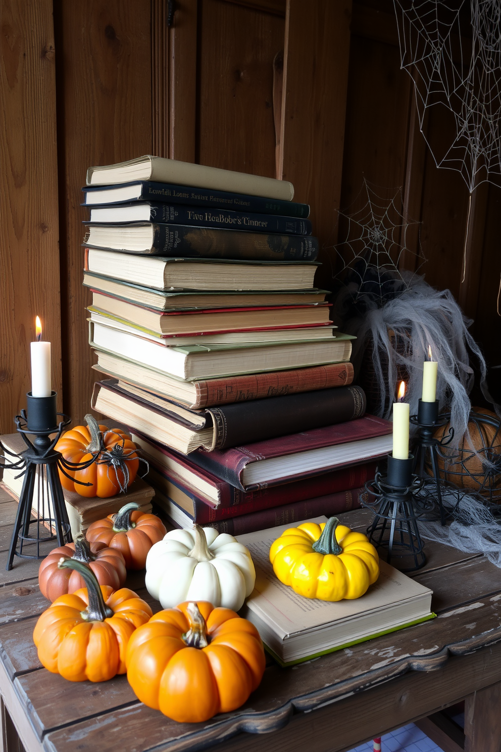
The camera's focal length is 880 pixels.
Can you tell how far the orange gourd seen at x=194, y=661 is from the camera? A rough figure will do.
61 cm
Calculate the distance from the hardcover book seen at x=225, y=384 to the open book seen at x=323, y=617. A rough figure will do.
24 cm
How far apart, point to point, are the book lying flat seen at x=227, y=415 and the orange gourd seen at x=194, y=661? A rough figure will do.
26 cm
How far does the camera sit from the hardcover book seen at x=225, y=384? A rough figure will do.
82 cm
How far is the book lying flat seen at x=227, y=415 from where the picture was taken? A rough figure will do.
81 cm
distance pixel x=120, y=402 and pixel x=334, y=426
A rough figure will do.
23 cm
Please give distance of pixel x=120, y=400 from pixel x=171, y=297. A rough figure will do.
17 cm
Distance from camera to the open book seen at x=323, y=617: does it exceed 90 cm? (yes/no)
no
